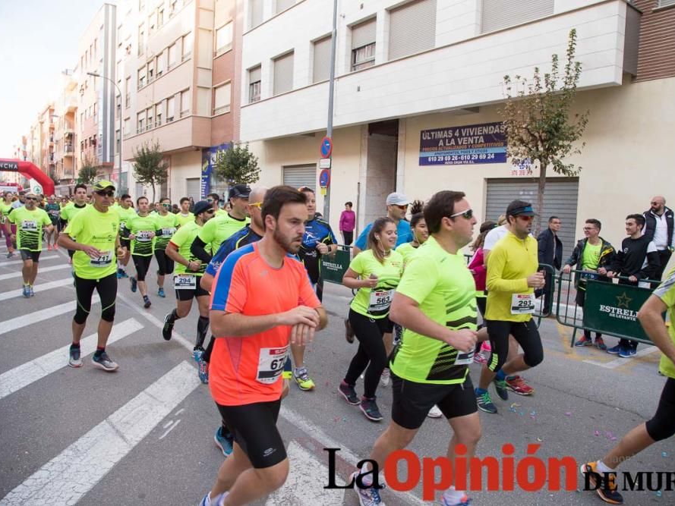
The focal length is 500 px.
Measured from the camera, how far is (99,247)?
547 centimetres

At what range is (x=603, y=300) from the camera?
20.8ft

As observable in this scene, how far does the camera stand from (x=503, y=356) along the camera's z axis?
4.40 metres

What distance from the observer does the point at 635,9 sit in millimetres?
10981

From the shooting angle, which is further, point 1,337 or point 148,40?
point 148,40

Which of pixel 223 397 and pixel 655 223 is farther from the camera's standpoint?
pixel 655 223

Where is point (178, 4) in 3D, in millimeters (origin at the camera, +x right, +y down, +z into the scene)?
(-9928, -15604, 31794)

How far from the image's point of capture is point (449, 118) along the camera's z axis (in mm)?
15217

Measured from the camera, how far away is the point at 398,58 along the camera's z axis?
52.0 feet

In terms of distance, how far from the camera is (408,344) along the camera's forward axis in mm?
2882

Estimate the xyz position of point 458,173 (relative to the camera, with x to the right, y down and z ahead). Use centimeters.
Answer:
(363, -239, 1505)

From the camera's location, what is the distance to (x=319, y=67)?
2007 centimetres

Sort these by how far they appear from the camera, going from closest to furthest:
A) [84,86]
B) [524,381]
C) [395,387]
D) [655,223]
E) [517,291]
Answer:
[395,387] → [517,291] → [524,381] → [655,223] → [84,86]

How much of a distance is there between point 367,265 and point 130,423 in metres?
2.44

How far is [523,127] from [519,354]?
291 inches

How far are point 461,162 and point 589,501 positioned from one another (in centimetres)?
1273

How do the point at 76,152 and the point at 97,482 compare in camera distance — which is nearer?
the point at 97,482

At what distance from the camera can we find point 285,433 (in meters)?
4.05

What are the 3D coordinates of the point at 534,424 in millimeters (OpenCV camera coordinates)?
(1708, 1490, 4334)

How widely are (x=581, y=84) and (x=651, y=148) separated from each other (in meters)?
2.05

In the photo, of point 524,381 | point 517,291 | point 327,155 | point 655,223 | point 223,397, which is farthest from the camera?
point 327,155

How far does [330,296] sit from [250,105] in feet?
51.3

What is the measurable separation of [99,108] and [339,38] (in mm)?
40629
